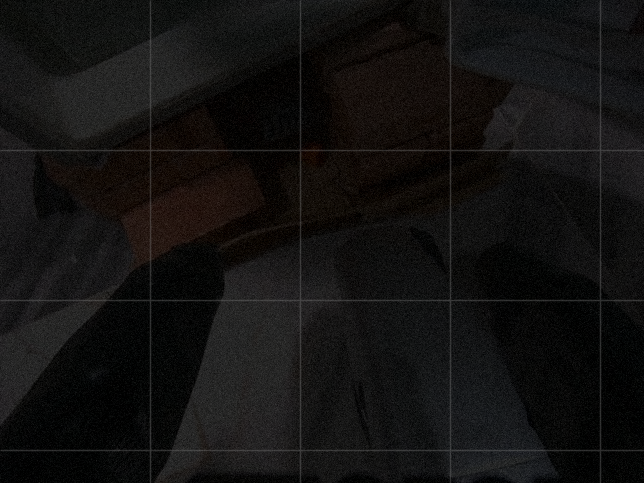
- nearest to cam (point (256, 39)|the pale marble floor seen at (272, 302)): point (256, 39)
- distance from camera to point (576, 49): 355 mm
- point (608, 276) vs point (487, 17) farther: point (608, 276)
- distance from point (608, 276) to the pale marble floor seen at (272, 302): 491 mm
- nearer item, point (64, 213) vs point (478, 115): point (478, 115)
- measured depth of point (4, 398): 600 mm
